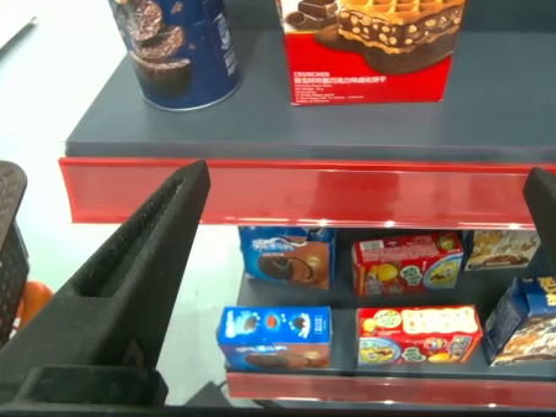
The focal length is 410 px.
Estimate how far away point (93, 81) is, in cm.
195.7
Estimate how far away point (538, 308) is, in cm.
43.5
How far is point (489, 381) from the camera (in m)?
0.525
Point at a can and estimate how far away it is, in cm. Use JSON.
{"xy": [167, 5], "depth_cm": 20.7}
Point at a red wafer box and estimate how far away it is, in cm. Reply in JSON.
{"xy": [410, 334], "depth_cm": 49.2}
